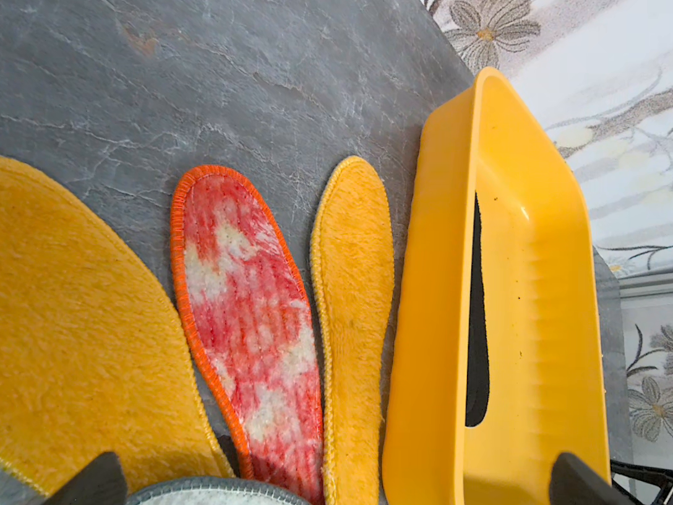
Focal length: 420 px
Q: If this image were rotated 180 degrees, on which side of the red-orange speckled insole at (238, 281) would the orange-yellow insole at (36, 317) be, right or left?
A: Right
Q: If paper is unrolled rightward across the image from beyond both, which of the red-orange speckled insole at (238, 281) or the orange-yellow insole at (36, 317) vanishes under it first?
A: The orange-yellow insole
